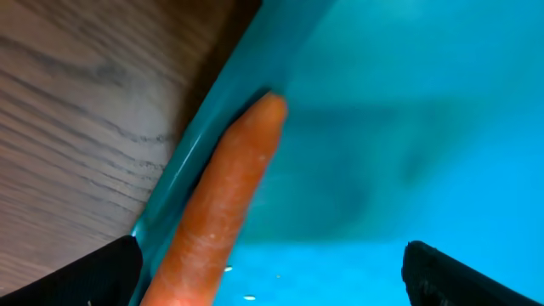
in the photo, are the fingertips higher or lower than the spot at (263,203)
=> Lower.
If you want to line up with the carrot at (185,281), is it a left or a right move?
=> Left.
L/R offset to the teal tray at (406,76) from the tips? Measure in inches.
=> 1.7 in to the right.
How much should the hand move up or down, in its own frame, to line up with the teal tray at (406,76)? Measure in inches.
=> 2.2 in up.
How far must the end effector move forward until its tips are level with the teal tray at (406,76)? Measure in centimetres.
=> 1.9 cm.
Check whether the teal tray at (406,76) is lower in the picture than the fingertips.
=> No.
